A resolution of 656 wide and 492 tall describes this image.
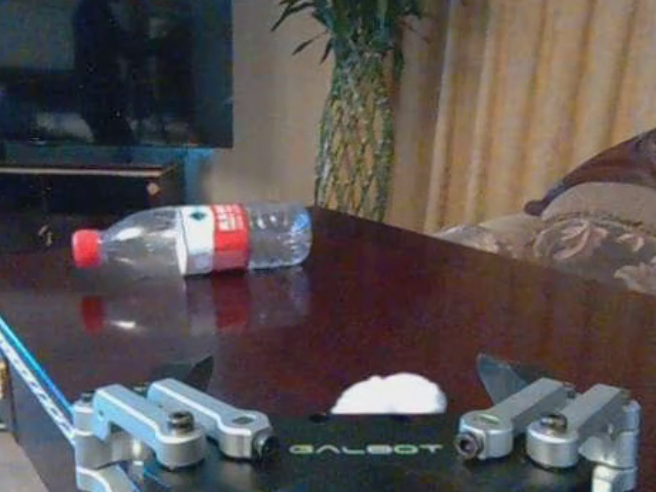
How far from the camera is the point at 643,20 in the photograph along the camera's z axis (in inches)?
76.60

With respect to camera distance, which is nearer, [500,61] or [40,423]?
[40,423]

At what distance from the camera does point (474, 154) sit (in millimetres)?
2474

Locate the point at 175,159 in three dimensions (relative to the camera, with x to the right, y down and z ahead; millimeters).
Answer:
(-715, -406, 2603)

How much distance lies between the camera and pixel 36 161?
2.40 meters

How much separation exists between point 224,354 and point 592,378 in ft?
0.77

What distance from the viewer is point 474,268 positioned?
0.55 meters

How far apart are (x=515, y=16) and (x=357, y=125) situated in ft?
2.71

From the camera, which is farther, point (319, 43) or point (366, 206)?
point (319, 43)

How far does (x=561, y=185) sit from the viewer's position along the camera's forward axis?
1.70 m

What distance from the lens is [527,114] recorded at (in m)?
2.33

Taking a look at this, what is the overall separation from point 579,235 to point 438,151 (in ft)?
4.10

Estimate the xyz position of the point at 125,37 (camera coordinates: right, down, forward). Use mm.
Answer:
(-821, -849, 2231)

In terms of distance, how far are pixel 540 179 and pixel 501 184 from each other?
0.17 meters

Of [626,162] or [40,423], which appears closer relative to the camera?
[40,423]

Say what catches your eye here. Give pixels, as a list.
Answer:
- paper wad (390, 393)

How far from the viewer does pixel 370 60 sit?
2029 millimetres

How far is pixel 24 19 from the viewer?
2.16 meters
